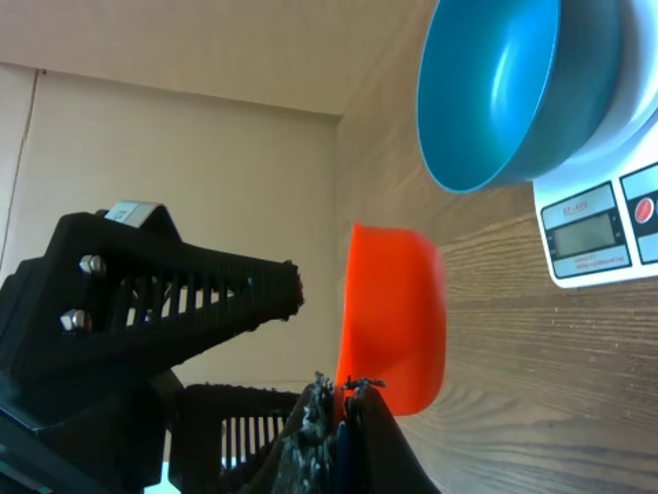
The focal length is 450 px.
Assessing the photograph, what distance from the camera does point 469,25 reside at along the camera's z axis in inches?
13.38

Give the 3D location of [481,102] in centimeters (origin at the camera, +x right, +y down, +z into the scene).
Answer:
(12.7, -12.0, 36.3)

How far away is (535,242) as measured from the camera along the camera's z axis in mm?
373

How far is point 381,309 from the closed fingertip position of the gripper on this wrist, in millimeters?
36

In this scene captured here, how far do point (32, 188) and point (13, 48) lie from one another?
0.829 ft

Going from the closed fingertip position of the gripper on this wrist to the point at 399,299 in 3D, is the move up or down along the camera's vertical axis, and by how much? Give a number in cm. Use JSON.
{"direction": "up", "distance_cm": 1.9}

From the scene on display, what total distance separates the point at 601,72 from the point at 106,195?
0.909 meters

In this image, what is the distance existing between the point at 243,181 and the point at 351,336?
2.967ft

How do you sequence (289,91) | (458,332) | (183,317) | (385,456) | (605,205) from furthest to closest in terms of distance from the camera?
(289,91), (458,332), (605,205), (183,317), (385,456)

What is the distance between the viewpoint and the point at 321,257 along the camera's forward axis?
101.4 cm

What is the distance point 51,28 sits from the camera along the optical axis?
72.7 cm

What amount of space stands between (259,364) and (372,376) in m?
0.858

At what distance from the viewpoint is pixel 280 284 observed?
14.1cm

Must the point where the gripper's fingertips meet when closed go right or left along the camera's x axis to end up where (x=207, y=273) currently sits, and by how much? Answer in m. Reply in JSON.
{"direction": "left", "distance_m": 0.044}

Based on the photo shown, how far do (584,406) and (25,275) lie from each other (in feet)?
1.138

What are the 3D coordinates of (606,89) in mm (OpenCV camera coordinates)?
(158, -89, 243)

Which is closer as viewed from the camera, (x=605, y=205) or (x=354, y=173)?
(x=605, y=205)

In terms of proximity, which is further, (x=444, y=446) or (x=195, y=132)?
(x=195, y=132)

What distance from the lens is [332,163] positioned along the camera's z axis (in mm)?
1052

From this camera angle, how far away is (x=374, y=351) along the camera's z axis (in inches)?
4.86

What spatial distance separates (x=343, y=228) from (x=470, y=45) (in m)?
0.635

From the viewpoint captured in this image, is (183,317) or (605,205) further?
(605,205)

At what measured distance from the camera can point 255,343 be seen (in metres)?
0.947

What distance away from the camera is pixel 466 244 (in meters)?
0.480

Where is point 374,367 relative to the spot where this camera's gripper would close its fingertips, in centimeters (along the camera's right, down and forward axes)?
(0.8, -0.1, 2.9)

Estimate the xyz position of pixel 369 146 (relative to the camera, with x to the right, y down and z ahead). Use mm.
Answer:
(76, -186, 818)

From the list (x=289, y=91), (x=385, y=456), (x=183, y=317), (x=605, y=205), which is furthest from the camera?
(x=289, y=91)
